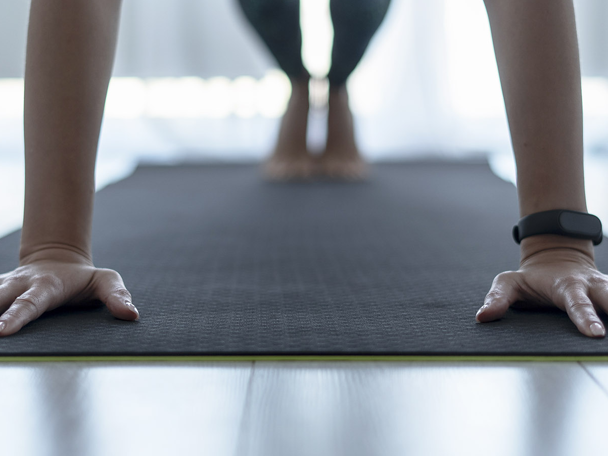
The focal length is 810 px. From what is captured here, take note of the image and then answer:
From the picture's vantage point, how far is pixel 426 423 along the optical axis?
500 millimetres

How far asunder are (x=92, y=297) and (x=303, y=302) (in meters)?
0.20

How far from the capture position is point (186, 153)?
8.41 feet

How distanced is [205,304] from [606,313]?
363mm

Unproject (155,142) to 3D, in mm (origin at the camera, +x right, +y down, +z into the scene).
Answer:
(-478, -274, 2605)

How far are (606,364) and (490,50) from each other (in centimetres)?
219

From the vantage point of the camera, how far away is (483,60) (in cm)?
266

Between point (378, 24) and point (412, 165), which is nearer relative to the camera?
point (378, 24)

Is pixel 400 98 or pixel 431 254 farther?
pixel 400 98

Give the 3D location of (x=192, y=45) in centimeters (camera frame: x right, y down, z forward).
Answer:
(-36, -59, 262)

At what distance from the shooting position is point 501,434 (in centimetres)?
48

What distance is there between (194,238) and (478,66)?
1.75 m

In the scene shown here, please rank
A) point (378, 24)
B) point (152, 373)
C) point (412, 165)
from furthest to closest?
point (412, 165) → point (378, 24) → point (152, 373)

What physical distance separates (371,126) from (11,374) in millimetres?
2165

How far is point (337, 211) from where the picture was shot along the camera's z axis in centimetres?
146

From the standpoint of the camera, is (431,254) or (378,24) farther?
(378,24)

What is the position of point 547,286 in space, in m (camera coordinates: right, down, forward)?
(0.21, 0.05, 0.72)

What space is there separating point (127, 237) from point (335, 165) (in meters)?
0.92

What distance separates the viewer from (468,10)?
2638 millimetres

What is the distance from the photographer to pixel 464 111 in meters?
2.71

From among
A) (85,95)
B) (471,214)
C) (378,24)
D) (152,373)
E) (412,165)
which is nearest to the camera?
(152,373)

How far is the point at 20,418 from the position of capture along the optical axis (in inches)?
20.1

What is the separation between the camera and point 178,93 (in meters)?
2.62
